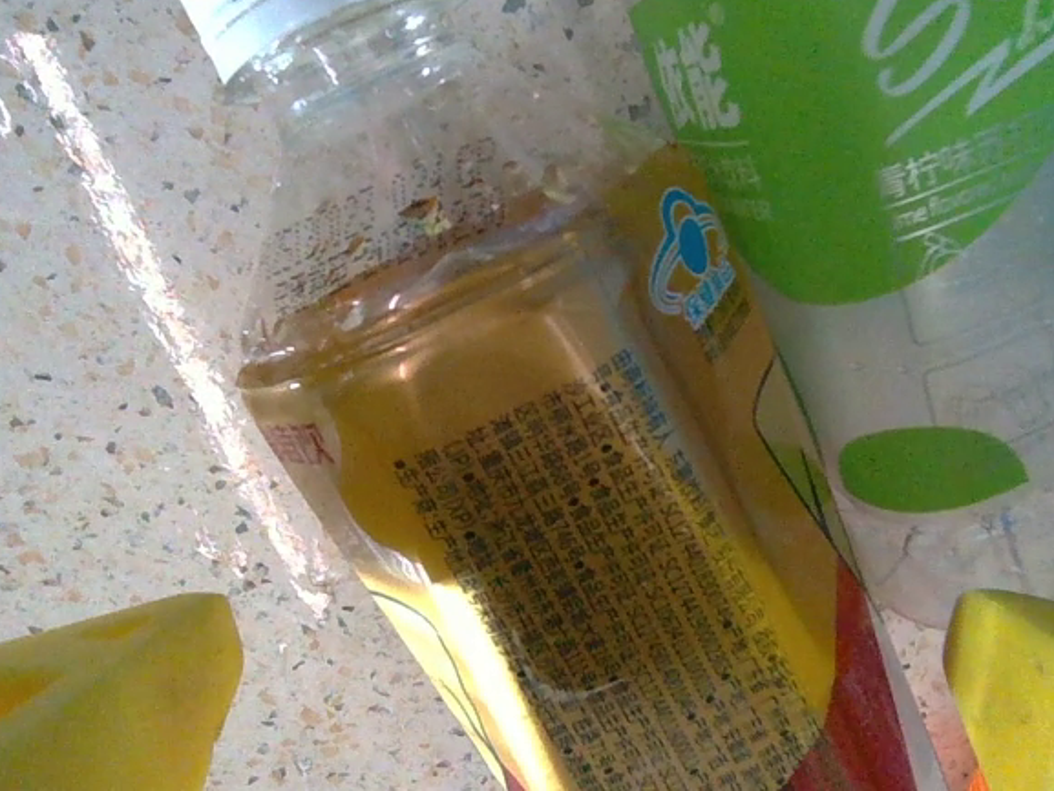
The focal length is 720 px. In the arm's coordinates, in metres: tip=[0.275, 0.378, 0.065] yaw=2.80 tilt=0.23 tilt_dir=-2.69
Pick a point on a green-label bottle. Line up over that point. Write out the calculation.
Green-label bottle: pixel (886, 152)
Where the gripper would land: (588, 625)
Gap right in the image ~ 0.031 m
Gap up in the image ~ 0.059 m
Image right, in the arm's axes = (cos(yaw), sin(yaw)) = (cos(2.80), sin(2.80)) = (-0.942, 0.335)
Image up, in the arm's axes = (-sin(yaw), cos(yaw)) = (-0.335, -0.942)
Move = gap right * image right + gap up * image up = 0.031 * (-0.942, 0.335) + 0.059 * (-0.335, -0.942) = (-0.049, -0.045) m
Goal = tip + move = (0.275, 0.378) + (-0.049, -0.045) = (0.226, 0.333) m
Distance to move = sqrt((-0.049)**2 + (-0.045)**2) = 0.067 m
Lined up before the move (within 0.02 m)? 0.067 >= 0.02, so no
